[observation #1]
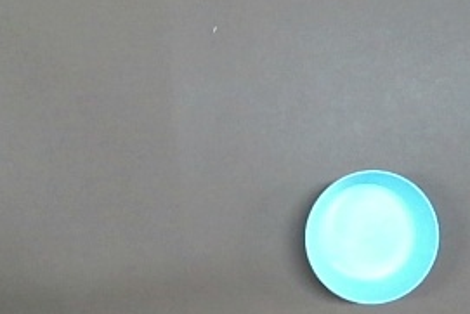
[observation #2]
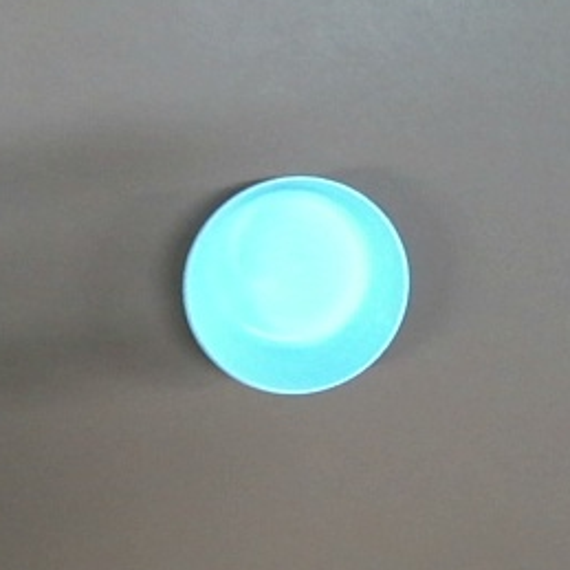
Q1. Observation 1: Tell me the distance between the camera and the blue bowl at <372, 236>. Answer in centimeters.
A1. 63.9cm

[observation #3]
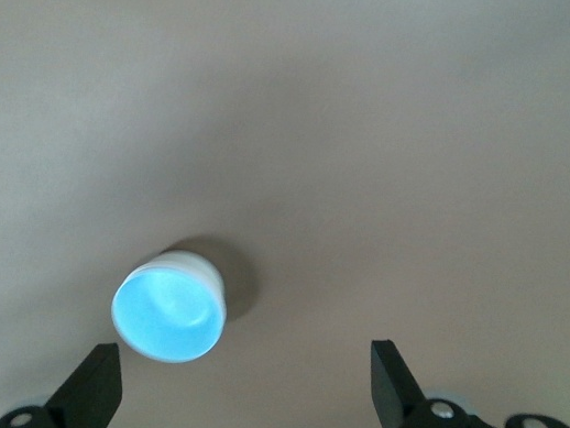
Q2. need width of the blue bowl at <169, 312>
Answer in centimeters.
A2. 12.2cm

